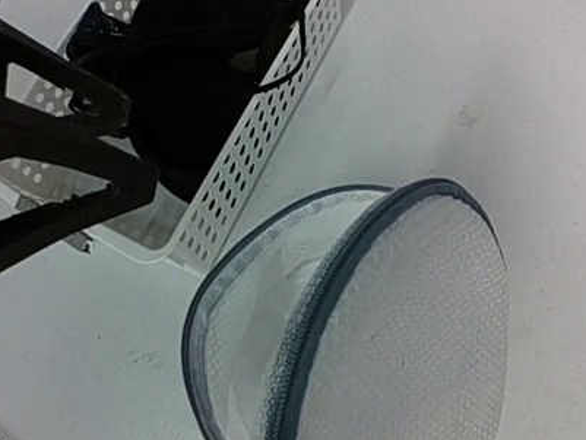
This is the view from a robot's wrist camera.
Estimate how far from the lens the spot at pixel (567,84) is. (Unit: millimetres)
~381 mm.

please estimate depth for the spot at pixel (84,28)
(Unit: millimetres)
~372 mm.

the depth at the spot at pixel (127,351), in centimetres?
~37.1 cm.

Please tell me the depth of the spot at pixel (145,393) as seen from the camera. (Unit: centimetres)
~35.7 cm.

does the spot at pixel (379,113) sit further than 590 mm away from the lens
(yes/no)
No.

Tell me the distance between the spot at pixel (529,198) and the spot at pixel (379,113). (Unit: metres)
~0.138 m.

